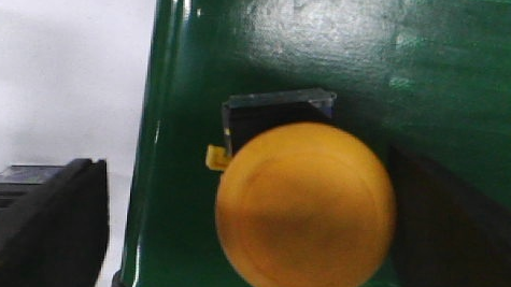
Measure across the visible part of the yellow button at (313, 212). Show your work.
True size ≈ 3.9 cm
Edges: (216, 212), (395, 212)
Size in the image = 395 − 216 = 179 px
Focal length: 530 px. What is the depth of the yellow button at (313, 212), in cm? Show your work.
Depth = focal length × true size / size in the image = 530 × 3.9 / 179 = 11.5 cm
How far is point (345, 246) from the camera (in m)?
0.11
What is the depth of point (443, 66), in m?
0.18
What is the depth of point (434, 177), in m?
0.10
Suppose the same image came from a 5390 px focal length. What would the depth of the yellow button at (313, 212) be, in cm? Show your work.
Depth = focal length × true size / size in the image = 5390 × 3.9 / 179 = 117.4 cm
